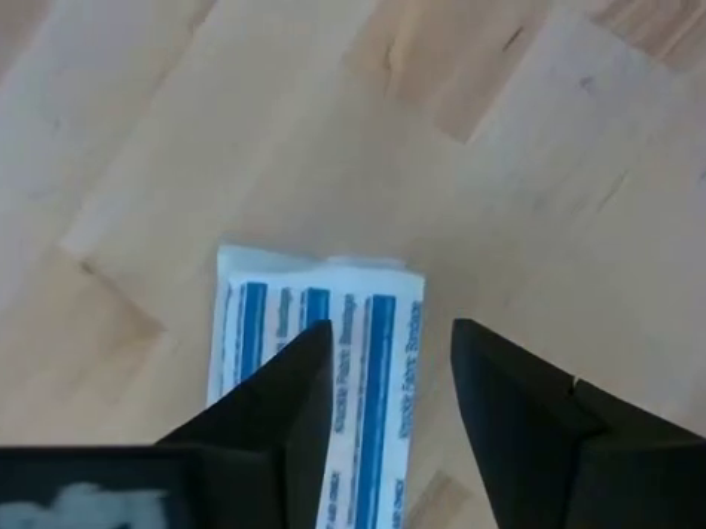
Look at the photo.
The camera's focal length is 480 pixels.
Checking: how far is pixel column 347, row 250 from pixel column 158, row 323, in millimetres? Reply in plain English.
The Euclidean distance from pixel column 347, row 250 to pixel column 158, row 323 measures 60 mm.
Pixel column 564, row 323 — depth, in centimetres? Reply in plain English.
The camera is separated from pixel column 564, row 323 by 13.1 cm.
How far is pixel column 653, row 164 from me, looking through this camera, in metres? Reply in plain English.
From where the picture was taken, pixel column 653, row 164 is about 0.131 m away.
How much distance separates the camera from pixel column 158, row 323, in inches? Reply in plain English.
From the viewpoint of this photo, pixel column 158, row 323 is 5.6 in away.
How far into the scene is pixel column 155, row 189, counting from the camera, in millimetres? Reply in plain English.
Pixel column 155, row 189 lies at roughly 144 mm from the camera.
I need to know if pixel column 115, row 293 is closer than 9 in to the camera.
yes
